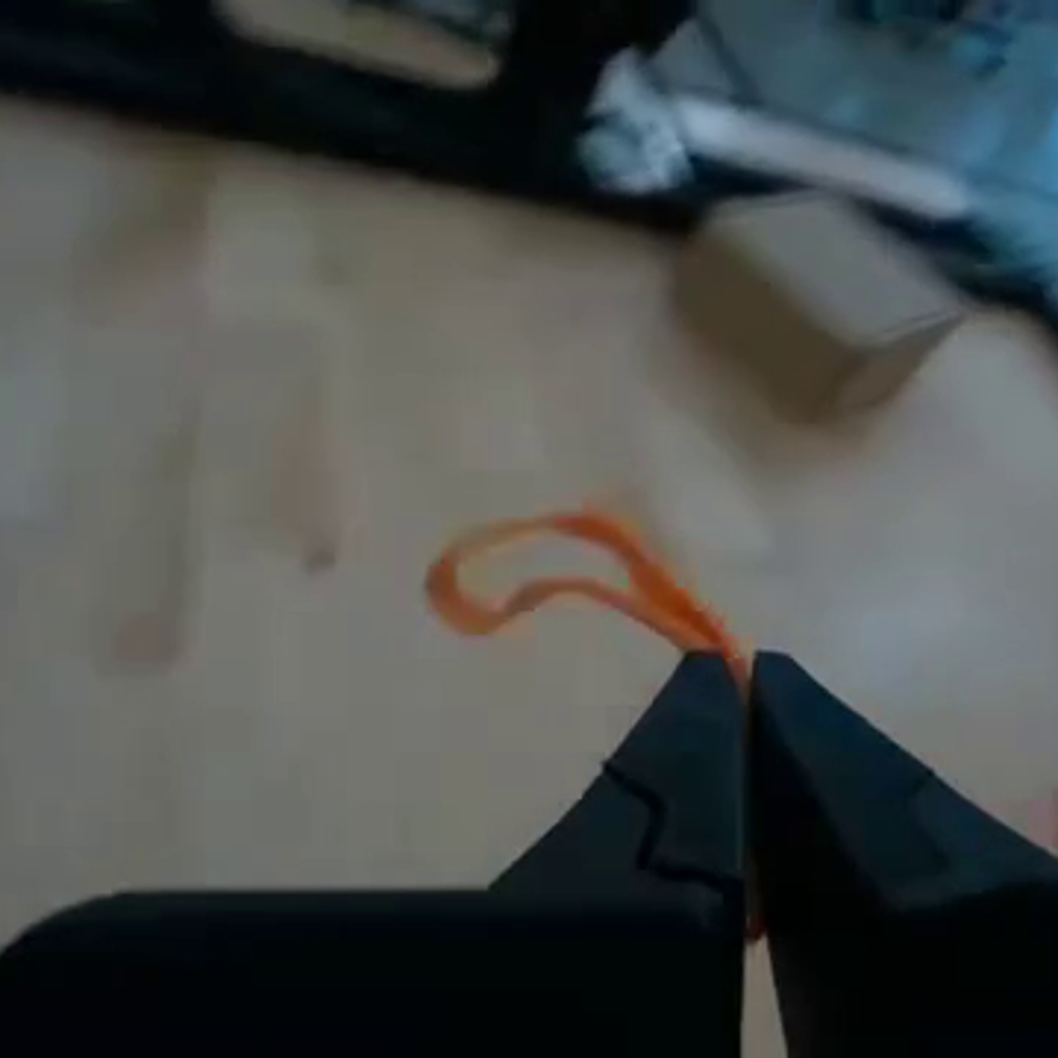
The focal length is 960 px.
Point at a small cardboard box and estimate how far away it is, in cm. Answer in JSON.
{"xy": [815, 298], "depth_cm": 44.0}
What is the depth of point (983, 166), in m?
3.187
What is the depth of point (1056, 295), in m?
0.651
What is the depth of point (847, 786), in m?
0.071
